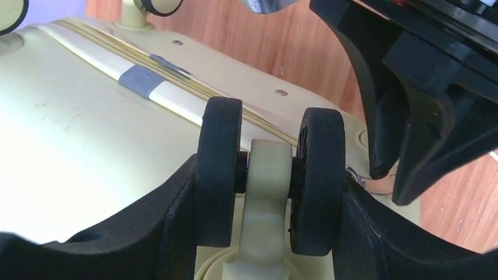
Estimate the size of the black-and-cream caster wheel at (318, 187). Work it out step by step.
True span ≈ 5.0 cm
Edge pixels: (312, 255), (326, 108)
Span in pixels = √((326 − 312)² + (255 − 108)²) = 148 px
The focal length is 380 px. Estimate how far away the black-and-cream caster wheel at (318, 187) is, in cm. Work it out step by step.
Depth = focal length × true span ÷ span in pixels = 380 × 5.0 ÷ 148 = 12.8 cm
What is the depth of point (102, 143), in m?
0.203
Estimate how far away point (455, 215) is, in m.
0.383
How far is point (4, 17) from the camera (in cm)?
27.3
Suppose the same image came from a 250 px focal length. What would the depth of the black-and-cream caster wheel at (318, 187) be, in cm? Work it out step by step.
Depth = focal length × true span ÷ span in pixels = 250 × 5.0 ÷ 148 = 8.4 cm
